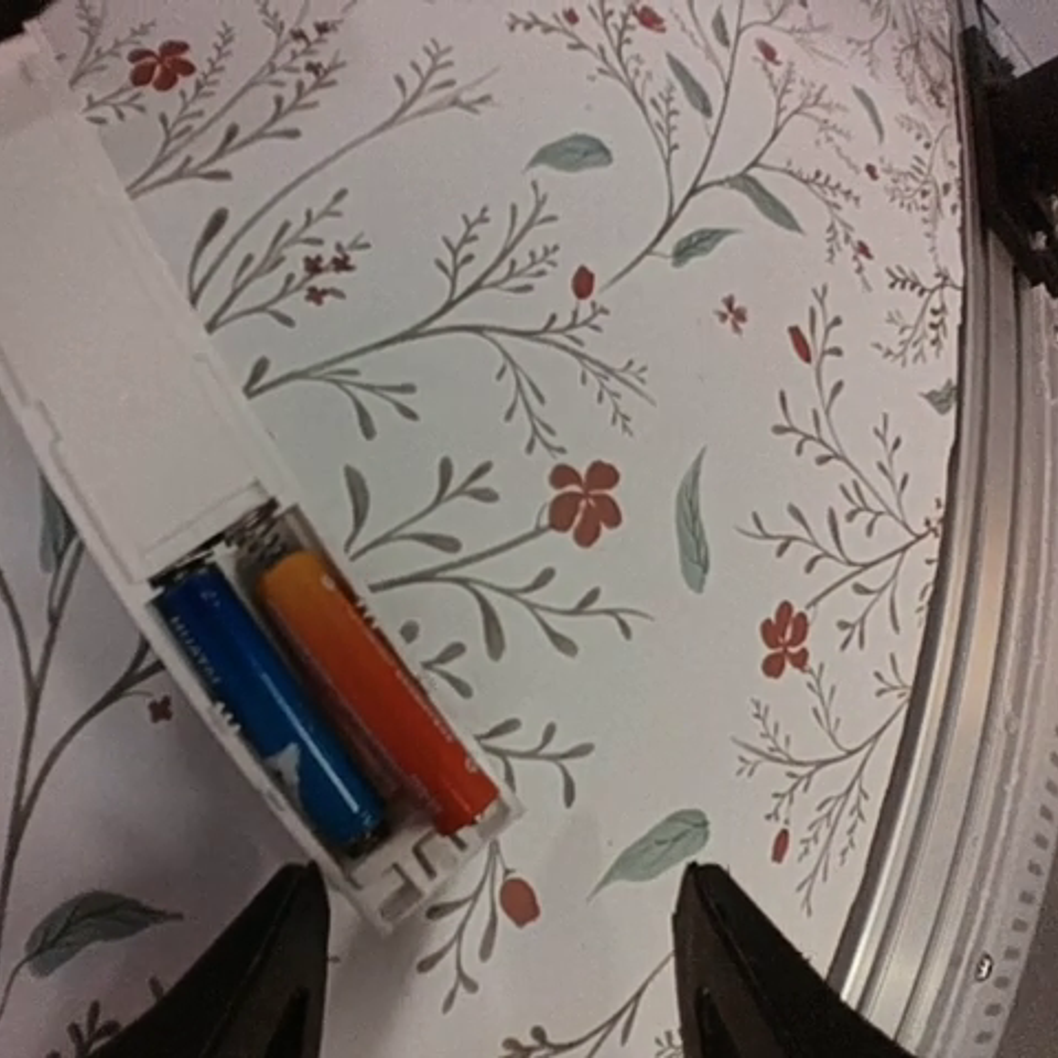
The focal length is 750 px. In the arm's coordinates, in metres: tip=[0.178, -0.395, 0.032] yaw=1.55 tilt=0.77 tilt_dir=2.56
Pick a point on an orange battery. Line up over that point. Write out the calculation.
Orange battery: at (298, 594)
Where the gripper would land: (419, 855)
Gap right in the image: about -0.027 m
Gap up in the image: about 0.041 m
Image right, in the arm's axes = (cos(yaw), sin(yaw)) = (cos(1.55), sin(1.55)) = (0.021, 1.000)
Image up, in the arm's axes = (-sin(yaw), cos(yaw)) = (-1.000, 0.021)
Move = gap right * image right + gap up * image up = -0.027 * (0.021, 1.000) + 0.041 * (-1.000, 0.021) = (-0.042, -0.026) m
New position = tip + move = (0.178, -0.395) + (-0.042, -0.026) = (0.136, -0.421) m
Distance to move = sqrt((-0.042)^2 + (-0.026)^2) = 0.049 m
Lined up to begin with (within 0.02 m)? 0.049 >= 0.02, so no
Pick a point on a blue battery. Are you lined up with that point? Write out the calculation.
Blue battery: at (245, 673)
Where the gripper would land: (419, 855)
Gap right in the image: about -0.033 m
Gap up in the image: about 0.031 m
Image right, in the arm's axes = (cos(yaw), sin(yaw)) = (cos(1.55), sin(1.55)) = (0.021, 1.000)
Image up, in the arm's axes = (-sin(yaw), cos(yaw)) = (-1.000, 0.021)
Move = gap right * image right + gap up * image up = -0.033 * (0.021, 1.000) + 0.031 * (-1.000, 0.021) = (-0.032, -0.032) m
New position = tip + move = (0.178, -0.395) + (-0.032, -0.032) = (0.146, -0.427) m
Distance to move = sqrt((-0.032)^2 + (-0.032)^2) = 0.045 m
Lined up (within 0.02 m)? 0.045 >= 0.02, so no
